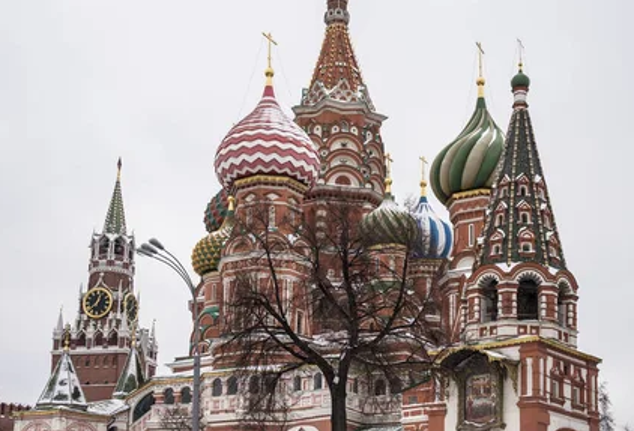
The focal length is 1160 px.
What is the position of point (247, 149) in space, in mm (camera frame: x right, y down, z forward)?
(-3235, -3064, 53718)

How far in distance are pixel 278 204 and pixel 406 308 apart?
20257 mm

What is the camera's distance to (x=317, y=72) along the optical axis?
203ft

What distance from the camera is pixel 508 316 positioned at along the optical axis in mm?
39264

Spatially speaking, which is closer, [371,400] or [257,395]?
[257,395]

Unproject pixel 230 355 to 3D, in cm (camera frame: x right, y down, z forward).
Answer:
(-351, 568, 4728)

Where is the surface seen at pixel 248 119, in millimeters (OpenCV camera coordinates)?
(-3247, -4570, 55080)

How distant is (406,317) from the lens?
1378 inches

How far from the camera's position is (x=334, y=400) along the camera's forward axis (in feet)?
102

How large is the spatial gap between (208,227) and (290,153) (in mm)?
13122

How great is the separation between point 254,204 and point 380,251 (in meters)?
6.41

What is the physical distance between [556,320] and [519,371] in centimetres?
253

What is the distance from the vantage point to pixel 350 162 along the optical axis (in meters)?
58.7

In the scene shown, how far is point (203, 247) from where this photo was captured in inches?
2341

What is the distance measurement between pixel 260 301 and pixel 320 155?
1059 inches

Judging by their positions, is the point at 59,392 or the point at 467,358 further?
the point at 59,392

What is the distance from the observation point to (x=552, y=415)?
3788 centimetres

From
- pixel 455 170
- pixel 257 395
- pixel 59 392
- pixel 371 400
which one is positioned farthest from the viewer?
pixel 59 392

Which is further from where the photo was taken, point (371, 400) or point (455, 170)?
point (455, 170)

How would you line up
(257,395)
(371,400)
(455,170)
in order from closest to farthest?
1. (257,395)
2. (371,400)
3. (455,170)

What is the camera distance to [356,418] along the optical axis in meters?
47.4

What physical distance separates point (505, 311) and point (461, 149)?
50.0 ft

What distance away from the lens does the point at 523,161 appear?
4187 centimetres
